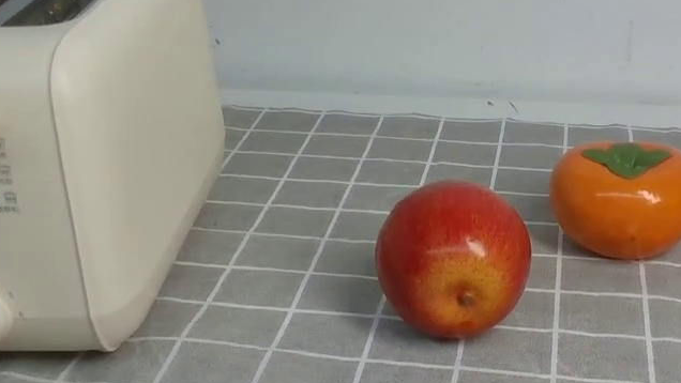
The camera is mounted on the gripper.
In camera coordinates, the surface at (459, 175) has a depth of 65.4cm.
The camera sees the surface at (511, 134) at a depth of 71.0cm.
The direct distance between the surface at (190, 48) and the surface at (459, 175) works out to 20.1cm.
